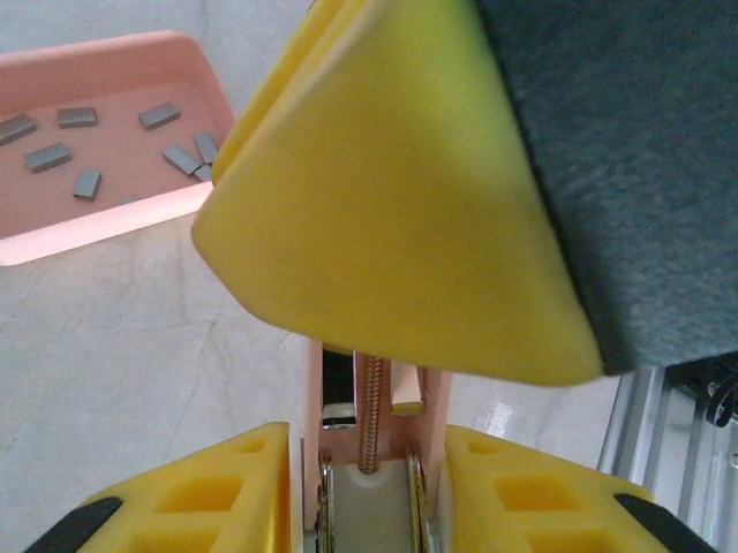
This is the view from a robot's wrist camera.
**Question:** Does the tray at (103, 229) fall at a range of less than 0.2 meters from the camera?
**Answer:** No.

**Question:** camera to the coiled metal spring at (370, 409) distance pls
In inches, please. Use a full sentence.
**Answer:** Looking through the camera, the coiled metal spring at (370, 409) is about 2.8 inches away.

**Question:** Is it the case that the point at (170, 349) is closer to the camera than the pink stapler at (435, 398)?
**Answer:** No.

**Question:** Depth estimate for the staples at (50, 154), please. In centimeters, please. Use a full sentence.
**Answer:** The staples at (50, 154) appears at a camera distance of 31.0 centimeters.

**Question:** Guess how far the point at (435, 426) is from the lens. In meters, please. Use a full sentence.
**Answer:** In camera coordinates, the point at (435, 426) has a depth of 0.071 meters.

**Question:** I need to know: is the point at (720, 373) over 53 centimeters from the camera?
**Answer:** No.

